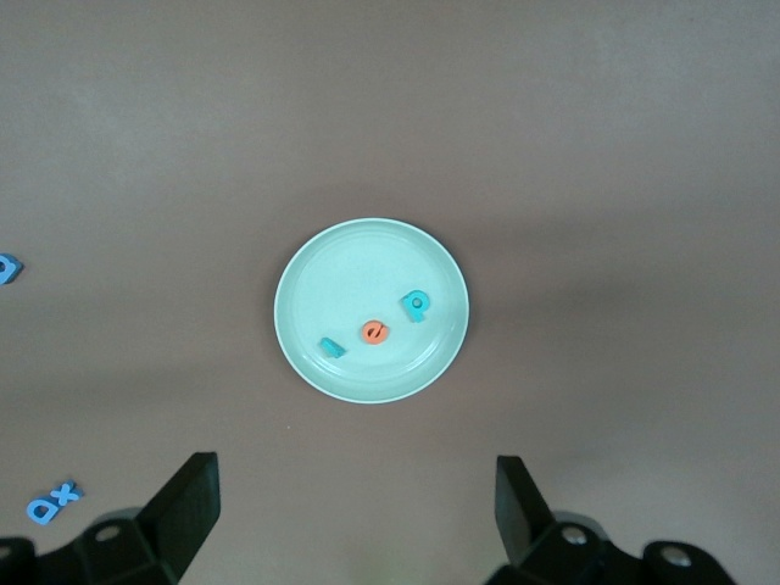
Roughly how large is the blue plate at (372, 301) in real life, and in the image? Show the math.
Real size ≈ 19.8 cm
Opposite edges: (274, 310), (468, 310)
Size in pixels = 468 − 274 = 194 px
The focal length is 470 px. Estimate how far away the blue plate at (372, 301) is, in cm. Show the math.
Distance = focal length × real size ÷ size in pixels = 470 × 19.8 ÷ 194 = 48.0 cm
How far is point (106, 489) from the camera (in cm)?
54.0
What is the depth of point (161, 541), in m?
0.114
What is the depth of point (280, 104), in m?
0.441
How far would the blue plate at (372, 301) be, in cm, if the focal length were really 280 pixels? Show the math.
Distance = focal length × real size ÷ size in pixels = 280 × 19.8 ÷ 194 = 28.6 cm
